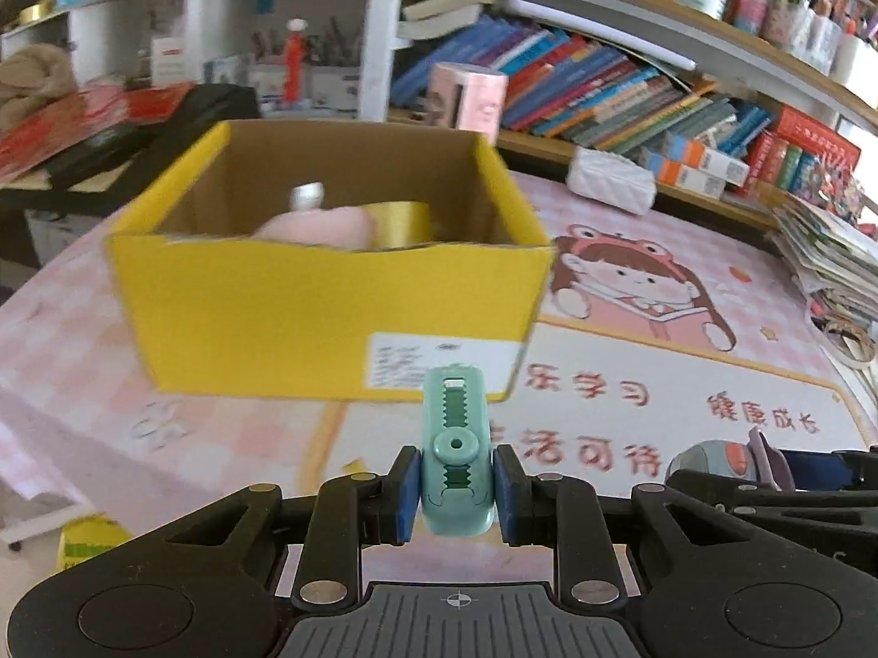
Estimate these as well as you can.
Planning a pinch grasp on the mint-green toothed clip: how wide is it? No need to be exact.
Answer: About 2 cm.
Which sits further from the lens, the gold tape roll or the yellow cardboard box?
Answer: The gold tape roll lies farther out.
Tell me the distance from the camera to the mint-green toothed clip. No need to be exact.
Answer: Around 12 cm.
